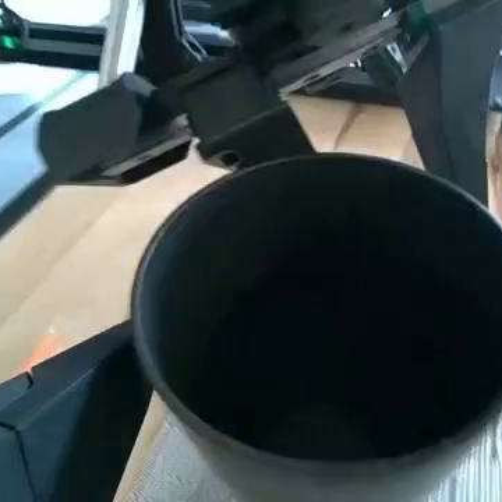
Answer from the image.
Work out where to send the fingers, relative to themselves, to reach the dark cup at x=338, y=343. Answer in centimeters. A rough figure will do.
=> 1 cm to the right, then 2 cm down, then 3 cm forward
